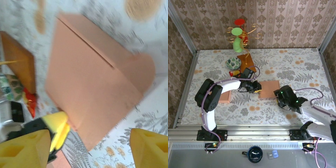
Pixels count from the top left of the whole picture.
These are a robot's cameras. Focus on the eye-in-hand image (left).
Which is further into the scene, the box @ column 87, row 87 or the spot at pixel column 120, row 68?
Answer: box @ column 87, row 87
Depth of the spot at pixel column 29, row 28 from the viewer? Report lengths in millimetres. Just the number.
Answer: 327
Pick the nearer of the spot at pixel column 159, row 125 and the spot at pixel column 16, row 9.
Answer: spot at pixel column 159, row 125
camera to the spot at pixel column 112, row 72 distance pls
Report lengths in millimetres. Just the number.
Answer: 133
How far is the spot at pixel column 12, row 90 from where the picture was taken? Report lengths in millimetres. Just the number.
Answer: 431
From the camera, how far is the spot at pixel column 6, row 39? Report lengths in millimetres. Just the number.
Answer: 428
